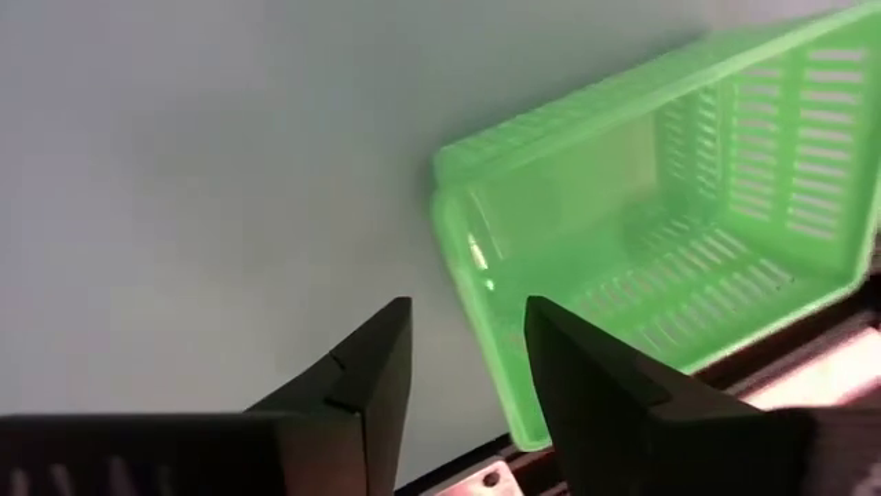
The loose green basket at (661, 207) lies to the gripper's right.
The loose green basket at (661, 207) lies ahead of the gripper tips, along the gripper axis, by 3.7 inches.
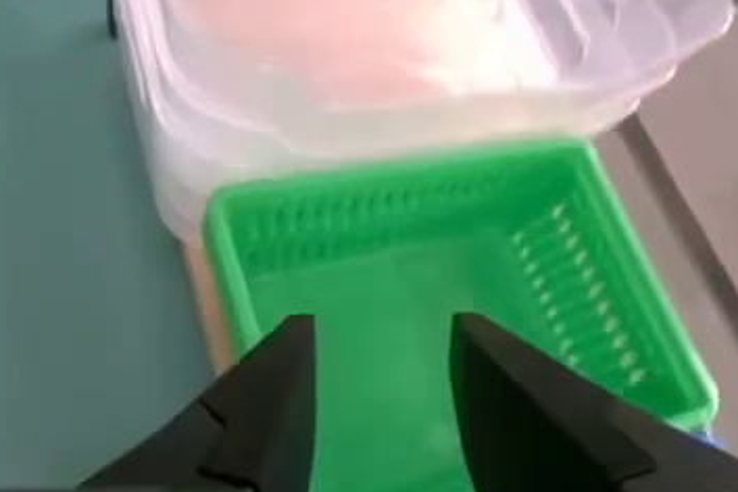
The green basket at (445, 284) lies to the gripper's right.
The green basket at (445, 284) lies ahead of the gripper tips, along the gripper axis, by 6.9 inches.
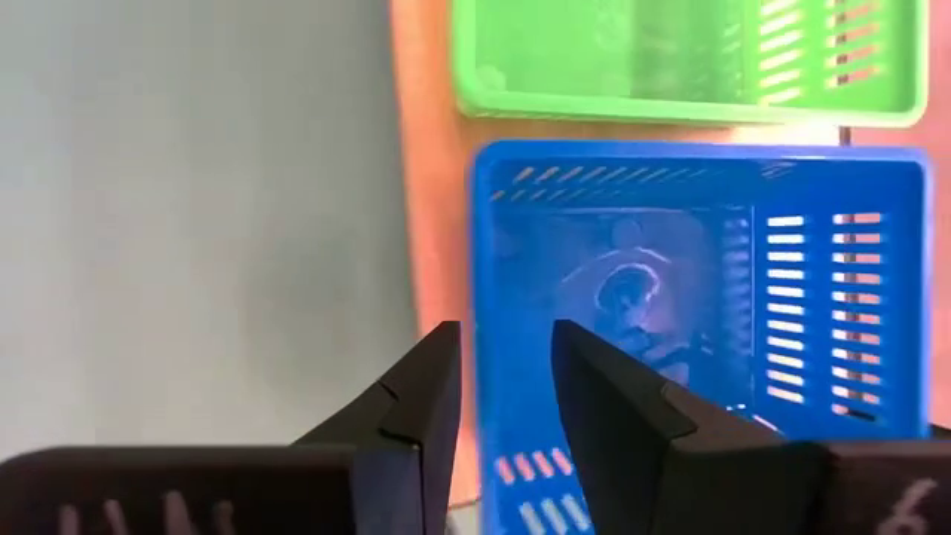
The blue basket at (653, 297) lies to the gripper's right.
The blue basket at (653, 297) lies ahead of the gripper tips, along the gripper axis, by 3.4 inches.
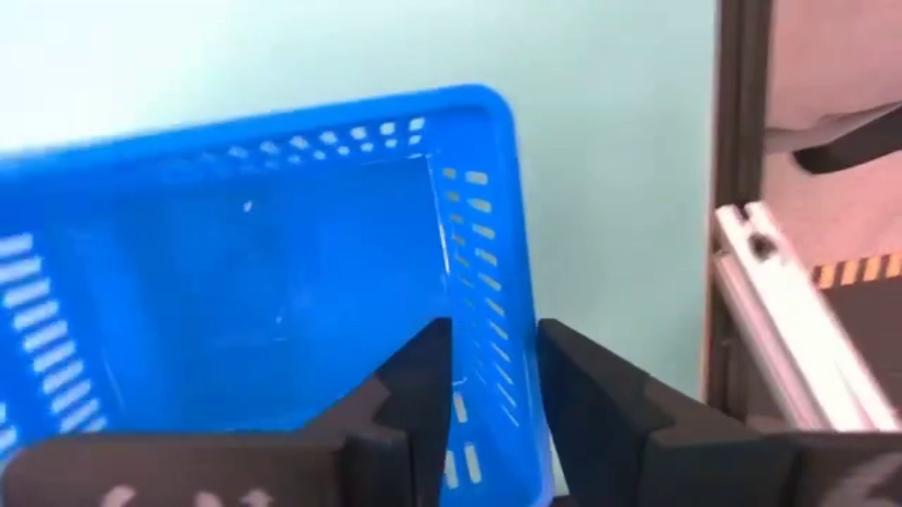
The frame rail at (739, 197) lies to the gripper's right.
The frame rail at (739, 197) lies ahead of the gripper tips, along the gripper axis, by 3.1 inches.
